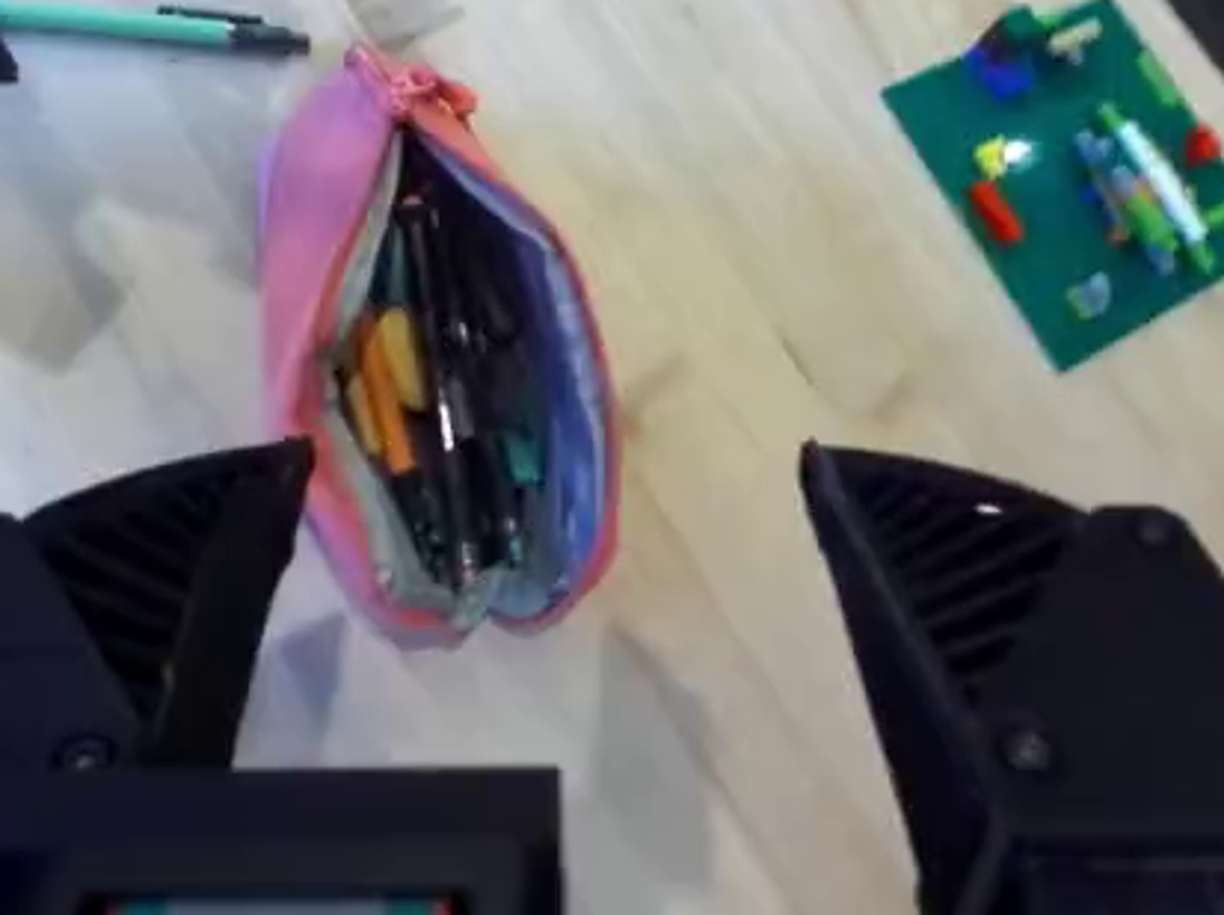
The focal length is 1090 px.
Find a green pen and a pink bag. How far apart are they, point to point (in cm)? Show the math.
Green pen: pixel (31, 16), depth ≈ 44.0 cm
Pink bag: pixel (386, 105), depth ≈ 36.5 cm
Gap in the image plane ≈ 16.5 cm
Depth gap = 44.0 - 36.5 = 7.5 cm
Straight-line distance = √(gap in the image plane² + depth gap²) = √(16.5² + 7.5²) = 18.1 cm
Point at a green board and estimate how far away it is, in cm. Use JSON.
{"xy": [943, 105], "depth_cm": 53.2}
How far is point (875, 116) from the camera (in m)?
0.53
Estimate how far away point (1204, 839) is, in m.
0.09
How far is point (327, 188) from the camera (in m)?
0.38
